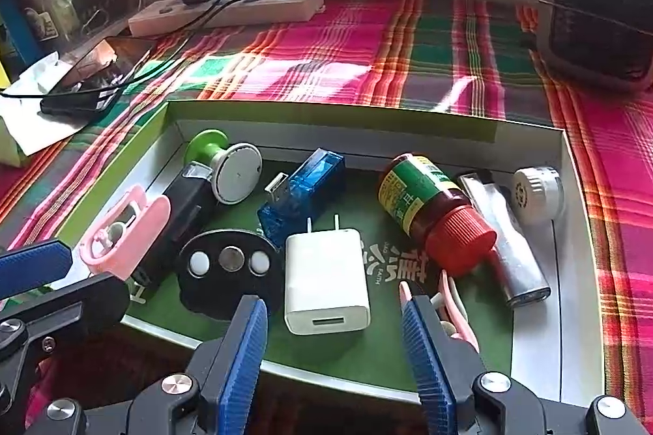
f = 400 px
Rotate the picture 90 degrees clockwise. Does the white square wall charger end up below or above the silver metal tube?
above
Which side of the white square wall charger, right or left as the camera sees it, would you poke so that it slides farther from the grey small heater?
right
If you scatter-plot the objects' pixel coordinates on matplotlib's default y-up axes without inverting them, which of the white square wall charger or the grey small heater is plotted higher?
the white square wall charger
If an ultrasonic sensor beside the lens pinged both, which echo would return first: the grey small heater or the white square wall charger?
the white square wall charger
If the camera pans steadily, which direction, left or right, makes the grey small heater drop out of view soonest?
left
